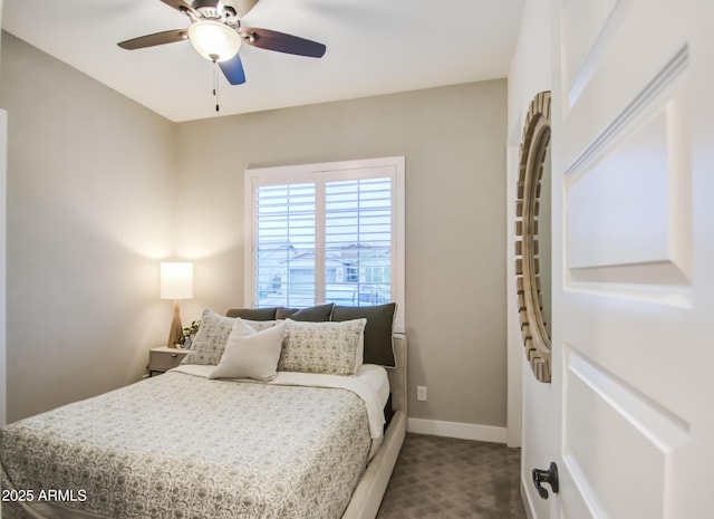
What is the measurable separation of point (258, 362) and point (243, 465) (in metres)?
1.07

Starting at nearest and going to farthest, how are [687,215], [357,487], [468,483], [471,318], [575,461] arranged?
[687,215], [575,461], [357,487], [468,483], [471,318]

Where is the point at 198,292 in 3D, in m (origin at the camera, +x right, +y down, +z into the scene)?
(-1.61, 0.34, 3.68)

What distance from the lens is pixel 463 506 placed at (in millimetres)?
2096

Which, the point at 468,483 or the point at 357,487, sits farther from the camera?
the point at 468,483

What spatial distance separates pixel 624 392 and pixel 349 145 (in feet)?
10.0

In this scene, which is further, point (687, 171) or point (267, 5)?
point (267, 5)

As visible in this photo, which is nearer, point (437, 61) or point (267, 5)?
point (267, 5)

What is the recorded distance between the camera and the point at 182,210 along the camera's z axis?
3754 millimetres

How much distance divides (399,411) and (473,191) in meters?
1.87

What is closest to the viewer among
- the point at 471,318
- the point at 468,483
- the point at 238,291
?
the point at 468,483

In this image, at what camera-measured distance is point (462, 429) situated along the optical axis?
295 centimetres

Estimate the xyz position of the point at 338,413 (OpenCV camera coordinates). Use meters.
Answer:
(-0.09, 0.77, 1.82)

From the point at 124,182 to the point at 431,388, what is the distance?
3.19 metres

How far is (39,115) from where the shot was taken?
8.35ft

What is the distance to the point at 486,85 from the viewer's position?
2.95 m

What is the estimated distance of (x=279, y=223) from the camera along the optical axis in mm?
3453

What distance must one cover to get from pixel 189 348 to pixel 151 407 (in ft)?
5.06

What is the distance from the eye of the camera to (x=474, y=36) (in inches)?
94.1

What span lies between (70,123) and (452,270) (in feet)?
10.4

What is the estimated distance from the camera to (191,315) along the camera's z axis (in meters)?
3.68

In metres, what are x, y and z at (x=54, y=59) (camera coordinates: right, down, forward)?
(-2.18, -1.43, 2.62)

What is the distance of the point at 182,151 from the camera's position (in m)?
3.77
